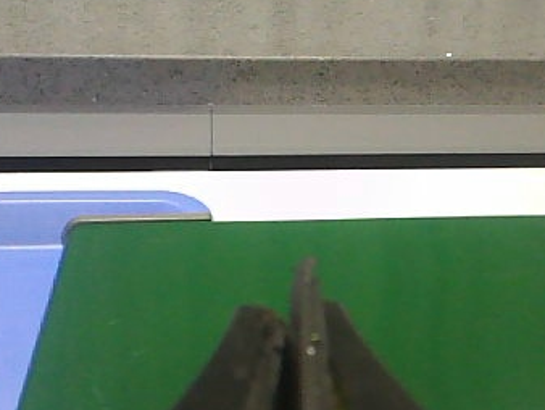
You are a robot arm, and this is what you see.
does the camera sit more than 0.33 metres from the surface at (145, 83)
Yes.

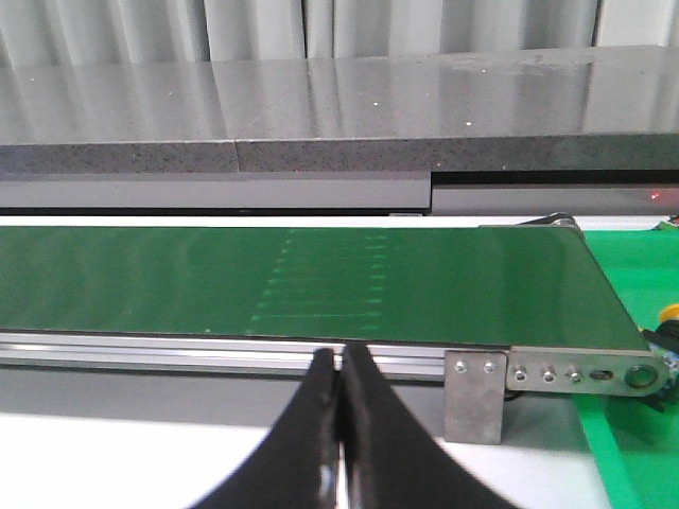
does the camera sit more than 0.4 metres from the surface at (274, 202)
Yes.

